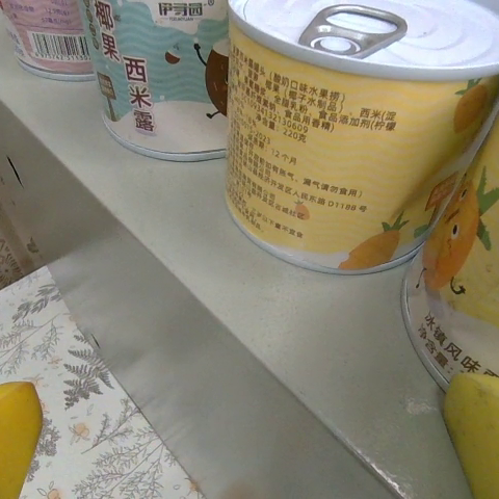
1. In which direction, left or right, would the yellow-label tin at pixel <361, 103> travel across the frame if it were taken away from the middle?
right
2. Suppose you stand behind the camera facing the same way. Which shoulder, left or right, is the teal tin at pixel <158, 52> closer to?
left
3. Shifting the gripper to the camera's right: is that moving closer to the pink can at pixel <45, 28>?
no
